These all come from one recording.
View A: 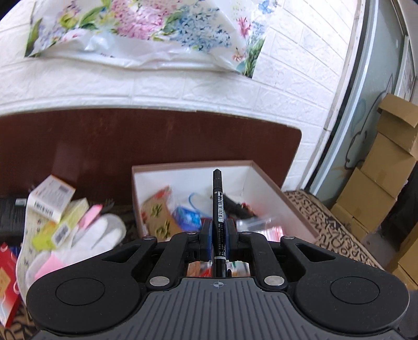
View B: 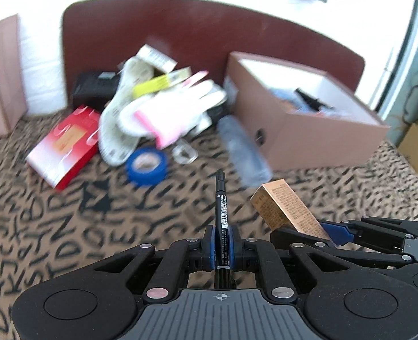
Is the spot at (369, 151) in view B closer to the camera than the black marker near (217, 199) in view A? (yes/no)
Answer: no
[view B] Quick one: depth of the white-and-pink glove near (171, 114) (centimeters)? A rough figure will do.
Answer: 31 cm
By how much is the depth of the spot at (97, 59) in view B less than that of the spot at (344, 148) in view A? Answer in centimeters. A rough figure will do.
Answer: 48 cm
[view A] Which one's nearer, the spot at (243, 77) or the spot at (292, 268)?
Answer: the spot at (292, 268)
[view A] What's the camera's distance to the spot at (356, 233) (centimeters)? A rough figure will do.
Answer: 98 cm
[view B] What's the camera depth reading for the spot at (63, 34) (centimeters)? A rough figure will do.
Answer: 30 cm
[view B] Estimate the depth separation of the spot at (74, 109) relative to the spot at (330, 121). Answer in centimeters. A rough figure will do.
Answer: 5 cm
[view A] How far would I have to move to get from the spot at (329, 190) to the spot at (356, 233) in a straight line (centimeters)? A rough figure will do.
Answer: 37 cm
